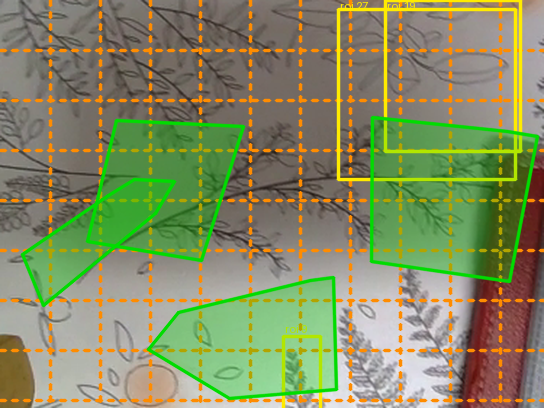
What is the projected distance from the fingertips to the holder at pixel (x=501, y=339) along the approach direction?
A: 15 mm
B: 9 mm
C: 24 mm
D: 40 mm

D

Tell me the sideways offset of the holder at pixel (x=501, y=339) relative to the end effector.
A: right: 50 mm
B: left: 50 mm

A

